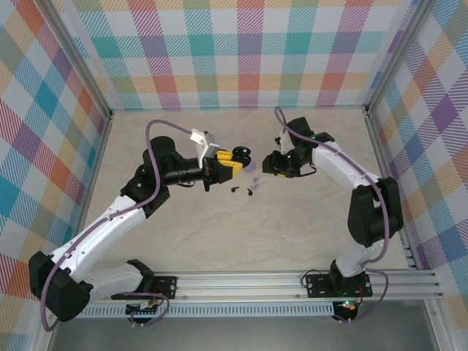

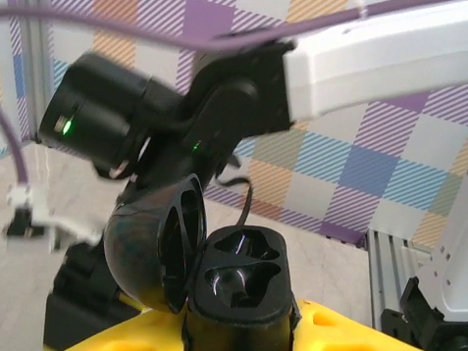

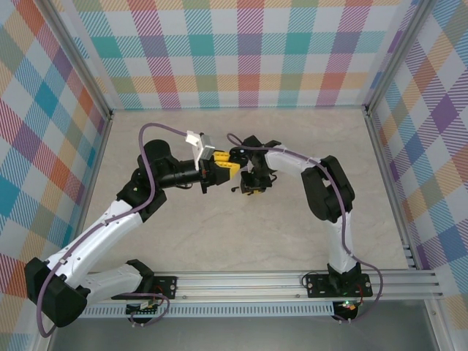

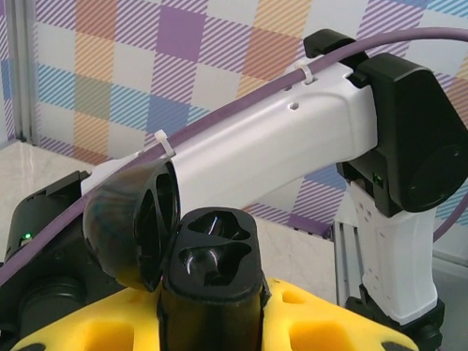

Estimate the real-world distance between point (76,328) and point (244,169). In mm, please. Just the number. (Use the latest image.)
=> 160
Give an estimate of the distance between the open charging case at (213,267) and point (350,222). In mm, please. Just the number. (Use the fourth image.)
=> 765
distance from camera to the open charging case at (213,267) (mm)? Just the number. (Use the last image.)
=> 80
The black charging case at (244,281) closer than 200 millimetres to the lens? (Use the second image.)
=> Yes
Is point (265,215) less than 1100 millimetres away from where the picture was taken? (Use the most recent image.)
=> Yes
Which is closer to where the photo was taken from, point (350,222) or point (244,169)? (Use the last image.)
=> point (244,169)
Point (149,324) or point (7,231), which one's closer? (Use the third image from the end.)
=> point (149,324)
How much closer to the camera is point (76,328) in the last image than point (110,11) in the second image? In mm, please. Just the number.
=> 647
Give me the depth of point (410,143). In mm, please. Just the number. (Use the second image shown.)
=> 678
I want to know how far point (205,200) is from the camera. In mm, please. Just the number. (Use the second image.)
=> 742
